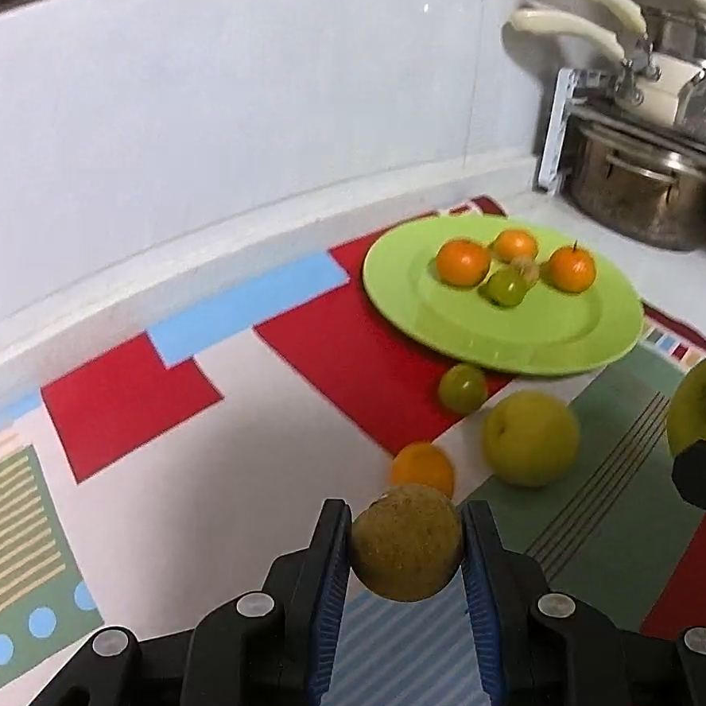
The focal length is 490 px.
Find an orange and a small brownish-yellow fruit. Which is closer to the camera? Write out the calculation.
Orange: at (423, 468), depth ≈ 22.4 cm
Small brownish-yellow fruit: at (407, 544), depth ≈ 10.3 cm
Compare the depths: 10.3 < 22.4
Answer: small brownish-yellow fruit
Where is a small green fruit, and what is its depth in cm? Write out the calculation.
Position in the image: (463, 387)
Opposite edges: (444, 408), (482, 370)
Size in the image = √((482 − 444)² + (408 − 370)²) = 54 px
Physical size ≈ 3.0 cm
Distance = focal length × physical size ÷ size in the image = 490 × 3.0 ÷ 54 = 27.2 cm
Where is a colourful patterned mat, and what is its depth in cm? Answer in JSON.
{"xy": [125, 399], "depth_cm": 26.9}
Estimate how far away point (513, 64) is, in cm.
43.2
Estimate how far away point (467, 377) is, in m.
0.27
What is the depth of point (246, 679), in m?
0.06
